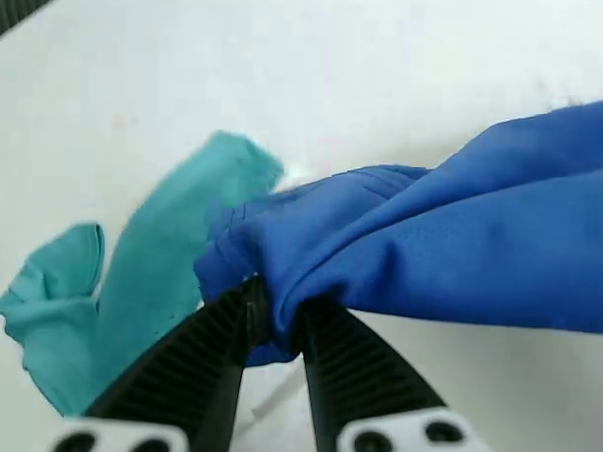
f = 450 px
Q1. Please tell me the depth of the crumpled teal shirt at 133,293 as seen from the camera.
A1. 33 cm

Q2. With the surface at 240,158 as zero, what's the depth of the surface at 65,82?
A2. 5 cm

Q3. How far from the camera would you say the surface at 205,58 is?
A3. 34 cm

Q4. How far away does the surface at 498,392 sit from the point where this was shot?
A4. 28 cm

Q5. distance from the surface at 240,158 to the crumpled teal shirt at 133,293?
A5. 13 cm

